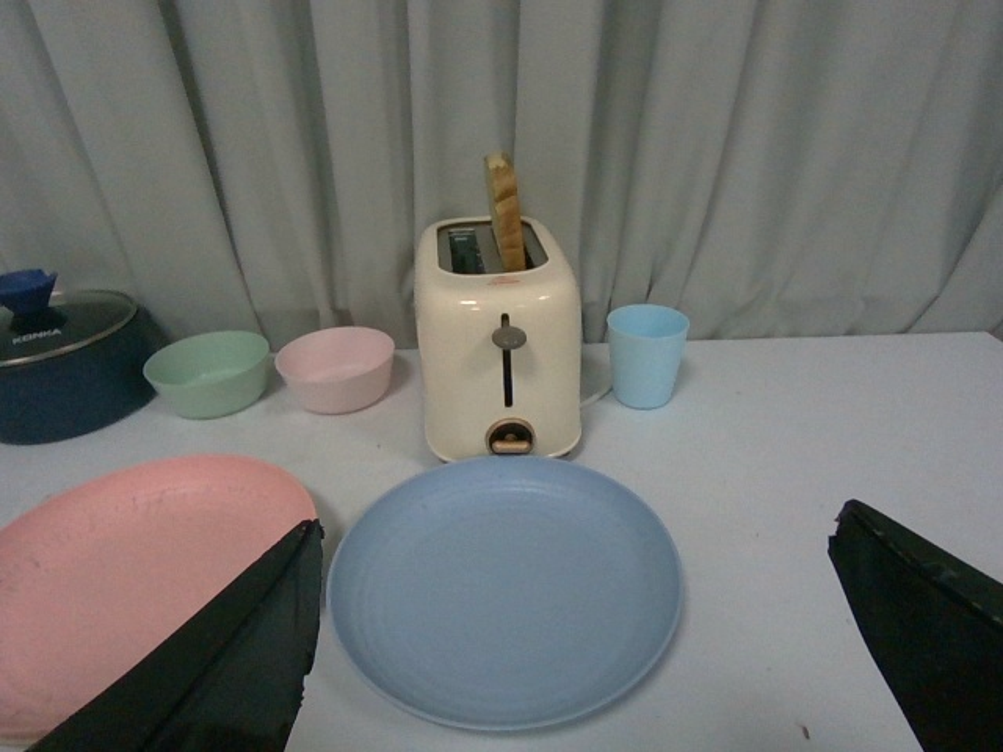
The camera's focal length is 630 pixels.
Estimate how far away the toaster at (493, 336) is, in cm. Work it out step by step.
Real size ~ 12.5 cm
Edge pixels: (418, 340), (580, 333)
Apparent size = sqrt((580 - 418)**2 + (340 - 333)**2) = 162 px
Depth = focal length * real size / apparent size = 630 * 12.5 / 162 = 48.6 cm
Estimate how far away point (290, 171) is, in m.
0.59
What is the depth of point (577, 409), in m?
0.53
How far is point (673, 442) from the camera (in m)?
0.56
